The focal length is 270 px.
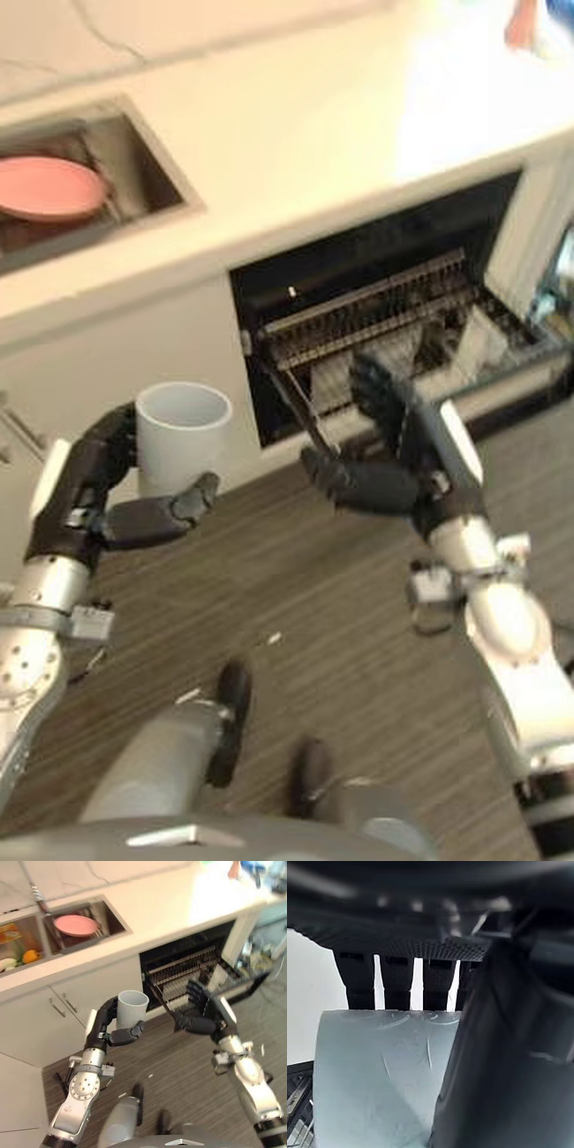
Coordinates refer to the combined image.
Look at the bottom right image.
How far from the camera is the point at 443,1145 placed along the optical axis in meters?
0.063

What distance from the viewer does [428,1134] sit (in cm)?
8.9

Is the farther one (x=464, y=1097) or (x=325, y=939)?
(x=325, y=939)

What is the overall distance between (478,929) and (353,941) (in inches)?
1.57

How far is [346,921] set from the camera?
0.067 m

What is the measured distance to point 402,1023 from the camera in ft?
0.341

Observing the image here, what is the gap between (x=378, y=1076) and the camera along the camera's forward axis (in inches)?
3.71

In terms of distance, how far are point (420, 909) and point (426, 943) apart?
0.073 ft

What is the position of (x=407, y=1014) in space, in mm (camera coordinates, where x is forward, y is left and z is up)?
(108, 9, -4)

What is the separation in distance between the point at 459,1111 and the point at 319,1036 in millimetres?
61

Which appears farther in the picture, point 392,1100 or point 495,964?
point 392,1100

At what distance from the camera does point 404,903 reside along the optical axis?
0.176 ft

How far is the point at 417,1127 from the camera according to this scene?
89mm

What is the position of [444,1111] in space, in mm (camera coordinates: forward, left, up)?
(64, -3, -26)

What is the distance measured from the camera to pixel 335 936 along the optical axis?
0.250 ft

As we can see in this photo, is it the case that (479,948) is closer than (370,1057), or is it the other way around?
(479,948)

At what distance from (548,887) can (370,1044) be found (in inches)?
2.93

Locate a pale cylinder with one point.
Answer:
[378,1085]
